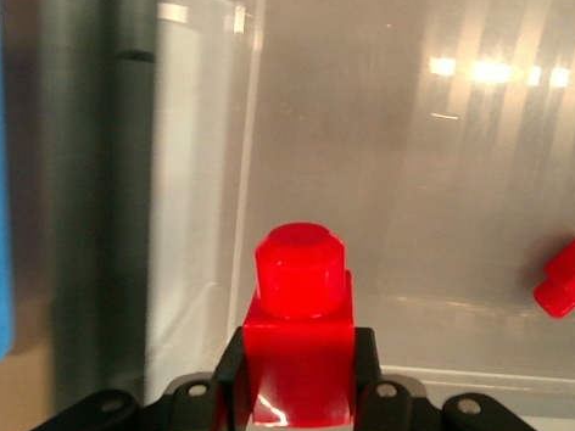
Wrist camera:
Width of the red block near <297, 329> please. A rough figure will do. -> Around 3 cm
Determine the length of the red block near <297, 329>. A rough figure will do. -> Around 6 cm
Find the depth of the red block near <297, 329>. A rough figure will do. -> Around 12 cm
